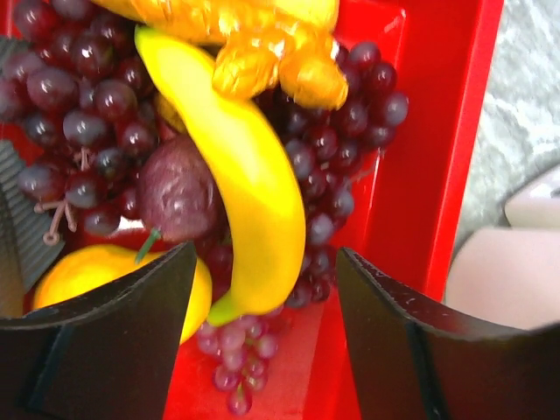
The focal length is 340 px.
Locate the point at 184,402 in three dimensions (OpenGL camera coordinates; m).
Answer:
(-0.070, -0.141, -0.253)

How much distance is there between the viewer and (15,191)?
0.577 feet

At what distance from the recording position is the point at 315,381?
0.268 meters

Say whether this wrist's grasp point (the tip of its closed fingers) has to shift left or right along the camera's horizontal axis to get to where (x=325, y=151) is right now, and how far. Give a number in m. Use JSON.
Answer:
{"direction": "right", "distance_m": 0.032}

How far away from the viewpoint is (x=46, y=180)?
0.173m

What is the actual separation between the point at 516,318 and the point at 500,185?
4.71 inches

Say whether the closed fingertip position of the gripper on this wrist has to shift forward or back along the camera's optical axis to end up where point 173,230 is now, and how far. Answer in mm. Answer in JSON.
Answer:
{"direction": "forward", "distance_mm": 22}

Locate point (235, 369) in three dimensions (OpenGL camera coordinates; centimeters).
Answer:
(-2.8, -10.1, -22.0)

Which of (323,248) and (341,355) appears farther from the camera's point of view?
(341,355)

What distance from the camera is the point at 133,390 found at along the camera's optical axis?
0.089 m

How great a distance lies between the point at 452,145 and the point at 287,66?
0.360ft

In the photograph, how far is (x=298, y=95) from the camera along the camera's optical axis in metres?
0.127

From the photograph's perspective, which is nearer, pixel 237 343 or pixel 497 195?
pixel 237 343

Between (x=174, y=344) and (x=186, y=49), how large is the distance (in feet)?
0.409

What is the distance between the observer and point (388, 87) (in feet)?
0.630

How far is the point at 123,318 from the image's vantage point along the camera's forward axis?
0.083 m

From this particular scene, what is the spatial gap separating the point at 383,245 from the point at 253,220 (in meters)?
0.117

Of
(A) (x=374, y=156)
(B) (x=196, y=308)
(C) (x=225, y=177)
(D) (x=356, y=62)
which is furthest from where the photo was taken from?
(A) (x=374, y=156)

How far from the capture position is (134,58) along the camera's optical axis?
0.569 feet

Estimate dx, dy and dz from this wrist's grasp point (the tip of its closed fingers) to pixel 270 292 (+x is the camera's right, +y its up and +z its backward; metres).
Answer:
(0.002, -0.022, -0.021)

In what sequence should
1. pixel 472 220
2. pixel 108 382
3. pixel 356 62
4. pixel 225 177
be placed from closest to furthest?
pixel 108 382, pixel 225 177, pixel 356 62, pixel 472 220

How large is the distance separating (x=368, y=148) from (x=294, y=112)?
54 millimetres

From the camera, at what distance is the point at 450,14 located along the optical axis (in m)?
0.197

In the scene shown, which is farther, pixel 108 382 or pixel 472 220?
pixel 472 220

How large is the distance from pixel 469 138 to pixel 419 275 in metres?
0.080

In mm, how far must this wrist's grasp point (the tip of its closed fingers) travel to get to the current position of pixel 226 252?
63

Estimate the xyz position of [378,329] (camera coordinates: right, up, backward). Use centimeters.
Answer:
(2.5, -3.0, -8.6)
